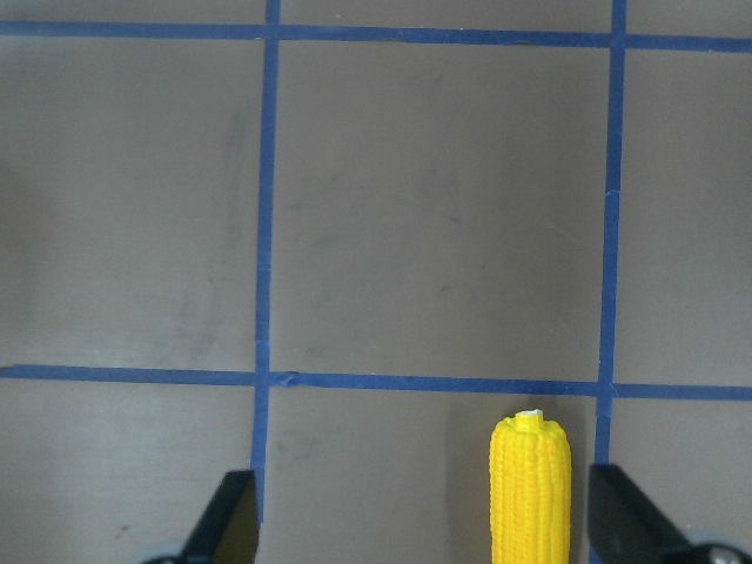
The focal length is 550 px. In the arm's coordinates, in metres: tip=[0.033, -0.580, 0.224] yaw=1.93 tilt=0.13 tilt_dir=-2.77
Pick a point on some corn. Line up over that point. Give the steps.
Corn: at (531, 458)
Spot straight below the gripper: (400, 376)
Gap right in the picture ≈ 0.077 m
Gap up in the picture ≈ -0.046 m
Picture right, in the arm's axes = (cos(yaw), sin(yaw)) = (cos(1.93), sin(1.93)) = (-0.352, 0.936)
Picture up, in the arm's axes = (-sin(yaw), cos(yaw)) = (-0.936, -0.352)
Move = gap right × picture right + gap up × picture up = 0.077 × (-0.352, 0.936) + (-0.046) × (-0.936, -0.352) = (0.016, 0.088) m
New position = tip + move = (0.033, -0.580) + (0.016, 0.088) = (0.049, -0.492) m
Length of the move = √(0.016² + 0.088²) = 0.089 m
Lined up to begin with (within 0.02 m)? 0.089 ≥ 0.02, so no
